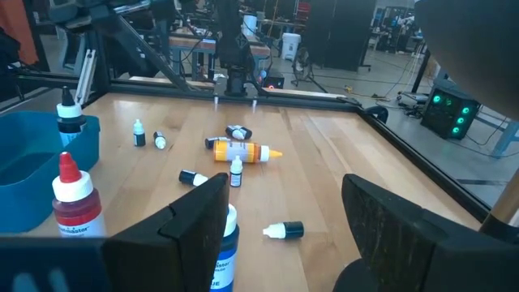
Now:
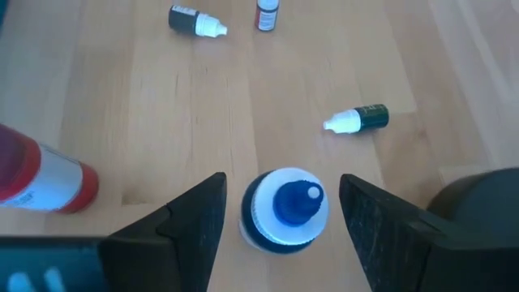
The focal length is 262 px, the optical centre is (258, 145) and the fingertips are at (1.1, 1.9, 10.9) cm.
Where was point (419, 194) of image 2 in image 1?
[329, 279]
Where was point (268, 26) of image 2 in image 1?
[236, 183]
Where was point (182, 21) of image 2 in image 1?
[186, 176]
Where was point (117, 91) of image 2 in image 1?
[138, 208]
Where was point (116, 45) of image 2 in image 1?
[145, 187]
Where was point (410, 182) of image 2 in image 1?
[325, 274]
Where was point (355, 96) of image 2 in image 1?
[287, 220]
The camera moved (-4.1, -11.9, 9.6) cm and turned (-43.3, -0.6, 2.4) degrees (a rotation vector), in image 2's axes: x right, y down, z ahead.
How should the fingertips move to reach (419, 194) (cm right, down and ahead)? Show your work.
Match in image 1: (329, 279)
Lens distortion: small
Corrected for the turn = (329, 279) rotated by (43.3, 0.6, -2.4) degrees = (328, 66)
Parallax in y = 66 - 194 = -128 px
Pixels from centre = 66 - 145 = -79 px
Depth = (focal length * move down - pixels from centre * move ahead) / parallax = (262 * (-11.9) - (-79) * 9.6) / (-128) = (-3117.8 - (-758.4)) / (-128) = -2359.4 / (-128) = 18.4 cm
Right of the camera ~ 11.5 cm
Down from the camera ~ 3.5 cm
Offset = (right, down, depth) - fingertips = (11.5, 3.5, 18.4) - (1.1, 1.9, 10.9) = (10.4, 1.6, 7.5) cm
Between the fingers? no
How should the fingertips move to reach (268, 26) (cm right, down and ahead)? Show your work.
Match in image 1: (236, 183)
Lens distortion: small
Corrected for the turn = (236, 183) rotated by (43.3, 0.6, -2.4) degrees = (232, -37)
Parallax in y = -37 - 26 = -63 px
Pixels from centre = -37 - 145 = -182 px
Depth = (focal length * move down - pixels from centre * move ahead) / parallax = (262 * (-11.9) - (-182) * 9.6) / (-63) = (-3117.8 - (-1747.2)) / (-63) = -1370.6 / (-63) = 21.8 cm
Right of the camera = (x - centre x) * depth / focal length = (268 - 258) * 21.8 / 262 = 0.8 cm
Down from the camera = (y - centre y) * depth / focal length = (26 - 145) * 21.8 / 262 = -9.9 cm
Offset = (right, down, depth) - fingertips = (0.8, -9.9, 21.8) - (1.1, 1.9, 10.9) = (-0.3, -11.8, 10.9) cm
Between the fingers? no
